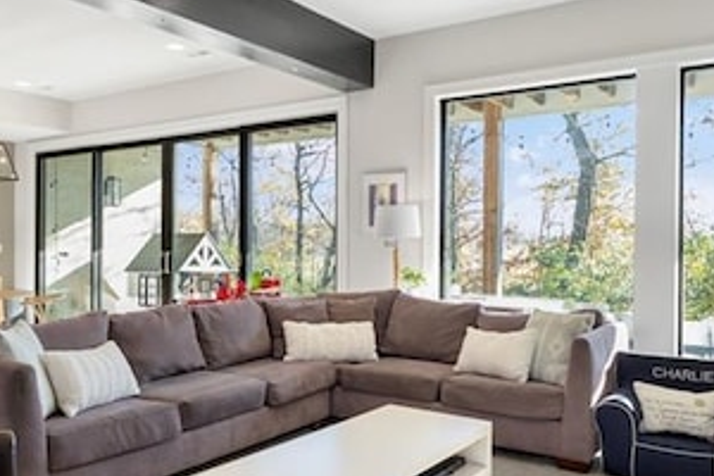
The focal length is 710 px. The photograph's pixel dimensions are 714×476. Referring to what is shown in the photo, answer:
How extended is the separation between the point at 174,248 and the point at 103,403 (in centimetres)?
445

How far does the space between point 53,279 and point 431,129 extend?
5.75 meters

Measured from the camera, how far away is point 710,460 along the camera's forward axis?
11.6 ft

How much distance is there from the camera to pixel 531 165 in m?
5.60

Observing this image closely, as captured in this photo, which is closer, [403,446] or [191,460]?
[403,446]

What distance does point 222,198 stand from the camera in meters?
7.29

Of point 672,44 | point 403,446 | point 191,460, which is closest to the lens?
point 403,446

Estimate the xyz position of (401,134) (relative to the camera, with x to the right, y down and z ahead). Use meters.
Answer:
(0.34, -0.86, 5.97)

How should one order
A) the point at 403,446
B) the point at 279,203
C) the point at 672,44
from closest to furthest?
the point at 403,446 → the point at 672,44 → the point at 279,203

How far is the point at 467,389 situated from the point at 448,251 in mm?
1877

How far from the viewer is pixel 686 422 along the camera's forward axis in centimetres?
376

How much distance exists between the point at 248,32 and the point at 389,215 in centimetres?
178

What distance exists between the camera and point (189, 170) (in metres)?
7.61

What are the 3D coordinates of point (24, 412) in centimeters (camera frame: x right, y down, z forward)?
(-139, 73, 284)

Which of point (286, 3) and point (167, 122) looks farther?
point (167, 122)

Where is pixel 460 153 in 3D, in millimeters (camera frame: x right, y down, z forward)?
(819, -689, 5885)

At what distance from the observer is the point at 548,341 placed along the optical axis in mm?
4255

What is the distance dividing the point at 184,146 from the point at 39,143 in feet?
8.54

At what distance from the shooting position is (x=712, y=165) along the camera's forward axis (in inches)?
195

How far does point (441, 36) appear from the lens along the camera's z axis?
5.81 meters

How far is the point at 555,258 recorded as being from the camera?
5465 mm

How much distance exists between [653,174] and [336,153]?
8.44ft

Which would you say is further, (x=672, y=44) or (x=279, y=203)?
(x=279, y=203)
